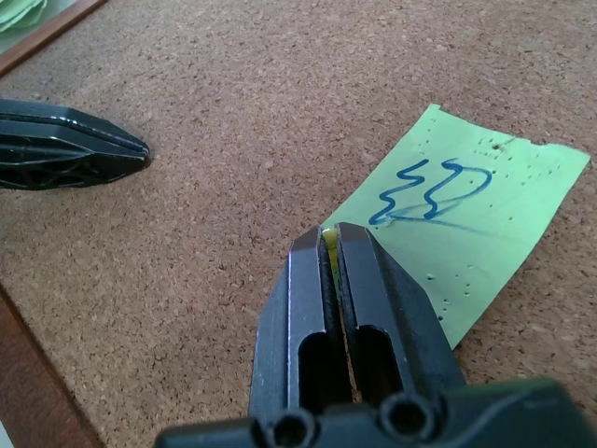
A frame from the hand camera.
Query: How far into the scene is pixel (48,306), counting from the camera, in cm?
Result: 12.7 centimetres
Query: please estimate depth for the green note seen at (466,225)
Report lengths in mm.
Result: 115 millimetres
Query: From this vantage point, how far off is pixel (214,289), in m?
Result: 0.120 metres
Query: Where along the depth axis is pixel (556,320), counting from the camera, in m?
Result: 0.100 metres
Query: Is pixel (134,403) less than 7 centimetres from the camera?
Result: No
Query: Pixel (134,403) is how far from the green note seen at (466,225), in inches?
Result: 4.5 inches
